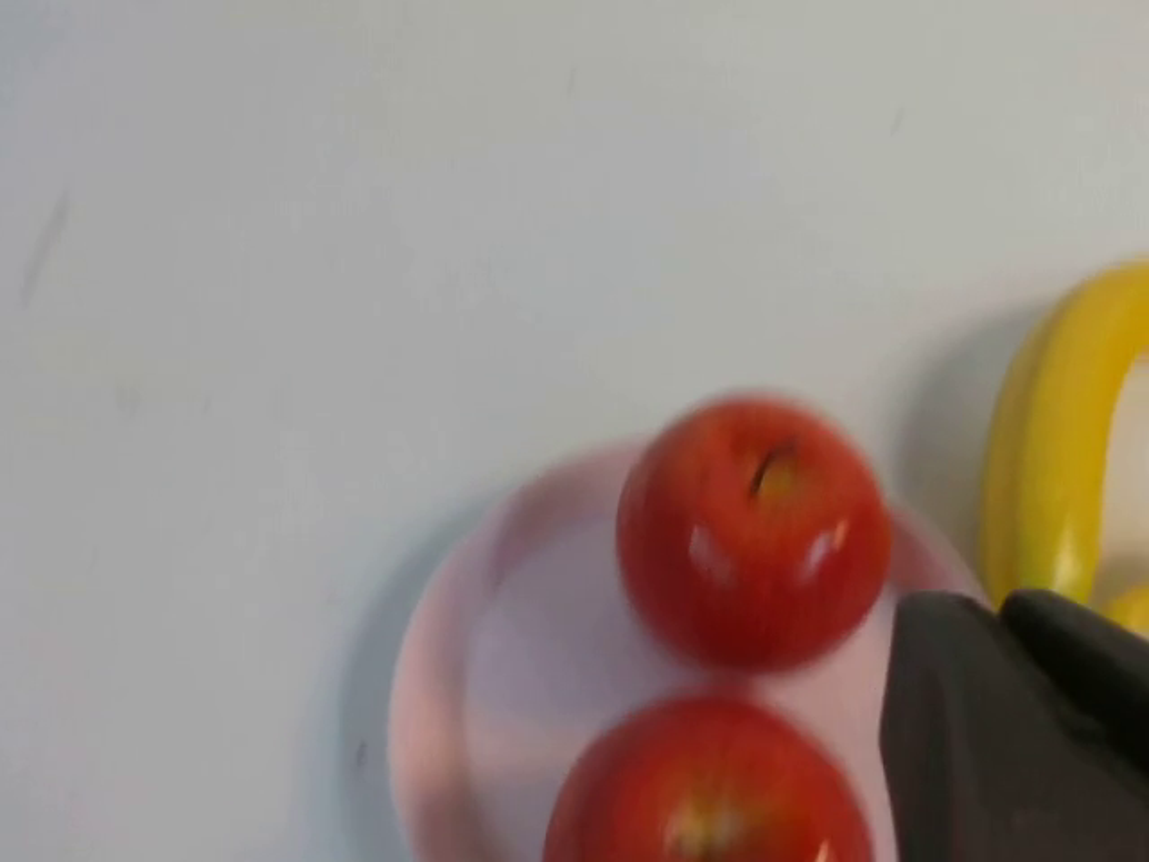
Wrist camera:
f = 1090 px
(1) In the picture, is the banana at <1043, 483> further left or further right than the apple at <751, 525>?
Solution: Right.
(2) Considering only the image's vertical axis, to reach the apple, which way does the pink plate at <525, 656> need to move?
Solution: Up.
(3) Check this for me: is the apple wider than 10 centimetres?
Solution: No.
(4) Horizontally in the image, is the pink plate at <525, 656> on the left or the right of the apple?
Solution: Left.
